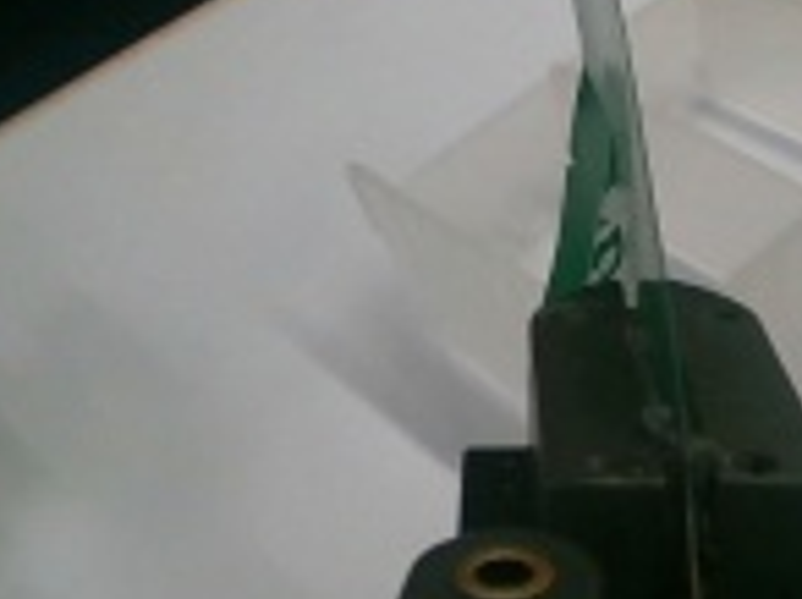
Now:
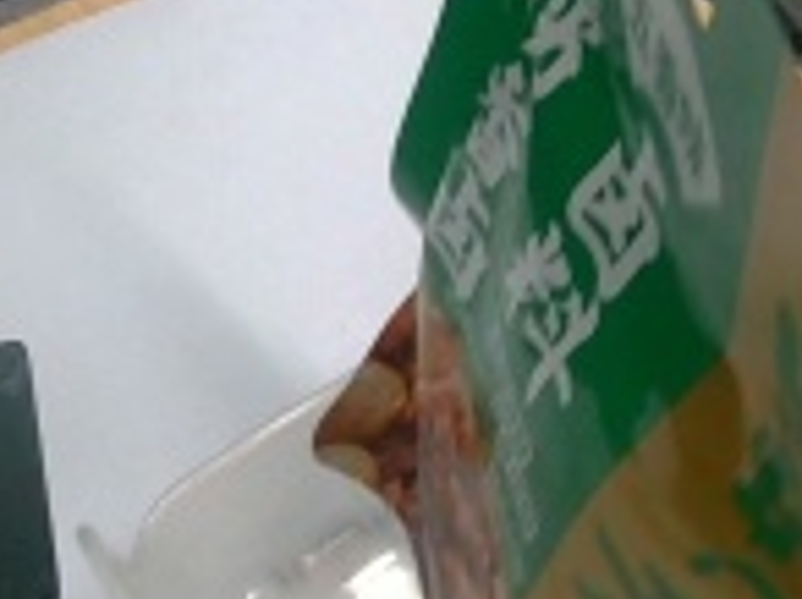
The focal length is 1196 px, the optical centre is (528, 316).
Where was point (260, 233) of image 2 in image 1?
[410, 89]
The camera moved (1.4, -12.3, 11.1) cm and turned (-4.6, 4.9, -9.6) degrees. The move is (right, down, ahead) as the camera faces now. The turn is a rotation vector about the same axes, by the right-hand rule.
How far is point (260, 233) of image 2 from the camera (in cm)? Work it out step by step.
Match in image 1: (410, 89)
Lens distortion: small
Corrected for the turn = (410, 89) rotated by (4.6, -4.9, 9.6) degrees = (352, -41)
Disparity in y = -41 - 233 = -274 px
Pixels from centre = -41 - 316 = -357 px
Depth = (focal length * move down - pixels from centre * move ahead) / disparity = (1196 * (-12.3) - (-357) * 11.1) / (-274) = (-14710.8 - (-3962.7)) / (-274) = -10748.1 / (-274) = 39.2 cm
